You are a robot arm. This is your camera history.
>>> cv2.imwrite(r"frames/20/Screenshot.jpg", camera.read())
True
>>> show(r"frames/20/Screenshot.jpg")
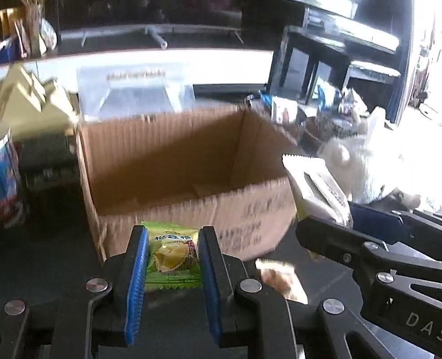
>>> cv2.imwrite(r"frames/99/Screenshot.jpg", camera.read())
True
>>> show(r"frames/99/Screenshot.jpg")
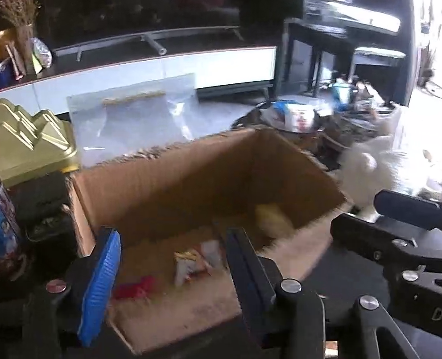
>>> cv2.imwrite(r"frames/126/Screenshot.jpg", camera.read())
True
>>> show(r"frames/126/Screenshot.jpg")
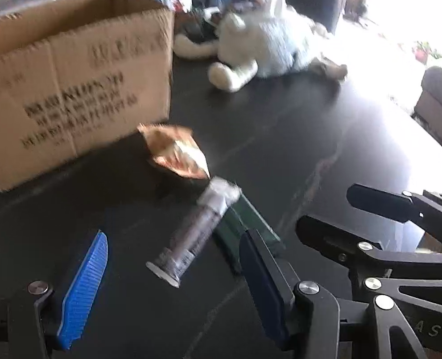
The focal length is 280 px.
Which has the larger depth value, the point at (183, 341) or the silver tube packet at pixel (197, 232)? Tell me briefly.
My answer is the silver tube packet at pixel (197, 232).

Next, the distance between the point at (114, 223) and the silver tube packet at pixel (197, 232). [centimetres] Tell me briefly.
It comes to 8.0 centimeters.

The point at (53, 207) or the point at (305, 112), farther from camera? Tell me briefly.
I'd go with the point at (305, 112).

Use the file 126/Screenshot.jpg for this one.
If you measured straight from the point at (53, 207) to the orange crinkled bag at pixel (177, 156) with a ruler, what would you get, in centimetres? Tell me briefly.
Straight line: 13.7 centimeters.

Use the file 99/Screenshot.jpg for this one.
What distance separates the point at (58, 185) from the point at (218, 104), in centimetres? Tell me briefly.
Close to 142.9 centimeters.

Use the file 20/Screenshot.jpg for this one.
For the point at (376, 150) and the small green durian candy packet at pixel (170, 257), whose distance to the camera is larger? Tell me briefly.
The farther one is the point at (376, 150).

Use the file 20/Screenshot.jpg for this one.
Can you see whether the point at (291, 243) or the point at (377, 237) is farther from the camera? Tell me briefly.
Looks like the point at (291, 243).

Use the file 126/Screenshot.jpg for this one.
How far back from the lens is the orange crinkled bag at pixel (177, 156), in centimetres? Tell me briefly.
26.4 centimeters or so.

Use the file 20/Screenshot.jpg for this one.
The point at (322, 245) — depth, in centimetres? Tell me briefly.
Close to 13.9 centimeters.

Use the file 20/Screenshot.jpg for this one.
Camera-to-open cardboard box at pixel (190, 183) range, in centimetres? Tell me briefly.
Estimated at 41.4 centimeters.

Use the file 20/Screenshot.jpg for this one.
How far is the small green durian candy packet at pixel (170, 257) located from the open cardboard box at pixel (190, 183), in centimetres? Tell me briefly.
About 30.2 centimeters, straight-line.

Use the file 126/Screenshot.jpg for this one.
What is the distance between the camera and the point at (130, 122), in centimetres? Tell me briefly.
It's roughly 30.1 centimeters from the lens.

